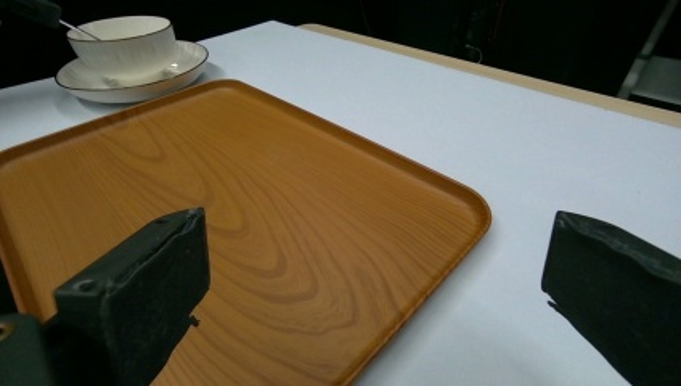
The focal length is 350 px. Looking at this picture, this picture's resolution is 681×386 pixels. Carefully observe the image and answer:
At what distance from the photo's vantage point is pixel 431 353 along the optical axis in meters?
0.187

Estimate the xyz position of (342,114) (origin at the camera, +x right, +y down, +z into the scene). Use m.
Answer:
(0.003, -0.086, 0.390)

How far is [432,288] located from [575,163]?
0.205 metres

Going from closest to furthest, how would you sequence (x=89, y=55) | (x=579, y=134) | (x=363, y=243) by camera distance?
(x=363, y=243) → (x=579, y=134) → (x=89, y=55)

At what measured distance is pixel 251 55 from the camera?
0.547 m

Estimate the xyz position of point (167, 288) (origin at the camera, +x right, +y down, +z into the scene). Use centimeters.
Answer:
(-3.6, 2.0, 7.2)

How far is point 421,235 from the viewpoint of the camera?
0.806 feet

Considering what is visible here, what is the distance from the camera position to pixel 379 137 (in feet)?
1.151

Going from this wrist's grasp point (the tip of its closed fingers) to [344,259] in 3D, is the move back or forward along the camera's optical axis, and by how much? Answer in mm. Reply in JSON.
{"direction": "forward", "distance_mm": 120}

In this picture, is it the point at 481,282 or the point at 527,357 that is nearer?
the point at 527,357

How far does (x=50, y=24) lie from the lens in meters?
0.391

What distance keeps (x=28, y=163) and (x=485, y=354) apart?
0.418 meters

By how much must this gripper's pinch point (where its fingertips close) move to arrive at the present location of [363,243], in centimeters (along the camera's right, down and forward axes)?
(0.8, 2.9, 13.0)

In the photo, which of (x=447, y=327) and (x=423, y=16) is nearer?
(x=447, y=327)

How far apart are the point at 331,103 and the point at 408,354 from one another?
0.978ft

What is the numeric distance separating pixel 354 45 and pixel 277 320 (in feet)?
1.557

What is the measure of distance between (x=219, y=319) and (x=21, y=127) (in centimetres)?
37.6

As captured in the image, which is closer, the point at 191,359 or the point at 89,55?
the point at 191,359

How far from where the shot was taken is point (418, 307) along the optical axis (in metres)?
0.199

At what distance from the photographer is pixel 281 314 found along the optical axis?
20.3 cm

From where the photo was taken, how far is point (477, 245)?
9.52 inches

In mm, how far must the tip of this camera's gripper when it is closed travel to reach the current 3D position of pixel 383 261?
125

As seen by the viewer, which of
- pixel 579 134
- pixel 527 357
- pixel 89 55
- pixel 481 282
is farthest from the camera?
pixel 89 55

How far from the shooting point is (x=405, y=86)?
0.440 meters

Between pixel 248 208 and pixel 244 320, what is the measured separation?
96 millimetres

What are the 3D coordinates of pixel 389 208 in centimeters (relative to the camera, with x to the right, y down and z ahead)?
(3.8, 1.2, 26.8)

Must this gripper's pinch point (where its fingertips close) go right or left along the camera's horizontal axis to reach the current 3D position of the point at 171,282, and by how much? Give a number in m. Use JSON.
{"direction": "left", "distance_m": 0.045}
